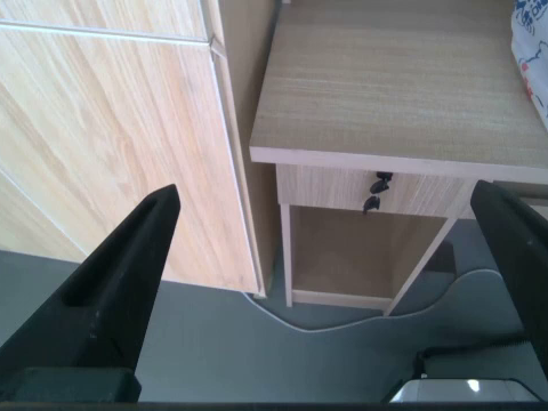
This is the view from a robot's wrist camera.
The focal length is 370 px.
The camera is separated from the spot at pixel (81, 290) by 89 mm.
The scene depth at the spot at pixel (375, 226) is 1047 mm.
The spot at pixel (39, 172) has a depth from the camera of 661 mm.
The picture puts the spot at pixel (420, 111) at a depth of 484 mm.
When the spot at pixel (37, 37) and the spot at pixel (168, 137) are compared by distance to the camera, the closer is the spot at pixel (37, 37).
The depth of the spot at pixel (50, 274) is 1154 mm.
The spot at pixel (81, 290) and the spot at pixel (420, 111) sit about 480 mm from each other.
